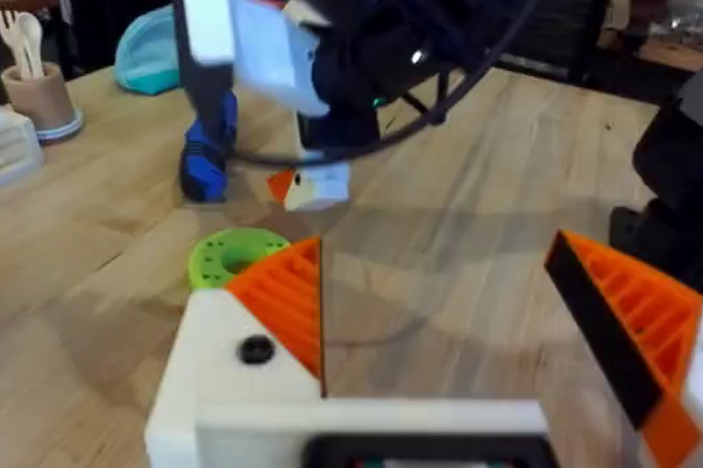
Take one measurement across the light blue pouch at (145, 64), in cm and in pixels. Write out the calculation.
Actual span ≈ 9.5 cm
Opposite edges: (141, 16), (148, 93)
Apparent span = √((148 - 141)² + (93 - 16)²) = 77 px
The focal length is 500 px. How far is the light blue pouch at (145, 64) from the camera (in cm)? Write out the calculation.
Depth = focal length × actual span / apparent span = 500 × 9.5 / 77 = 61.7 cm
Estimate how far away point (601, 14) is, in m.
1.50
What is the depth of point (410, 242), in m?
0.46
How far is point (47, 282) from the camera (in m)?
0.39
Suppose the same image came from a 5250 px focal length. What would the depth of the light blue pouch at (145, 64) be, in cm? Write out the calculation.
Depth = focal length × actual span / apparent span = 5250 × 9.5 / 77 = 647.7 cm
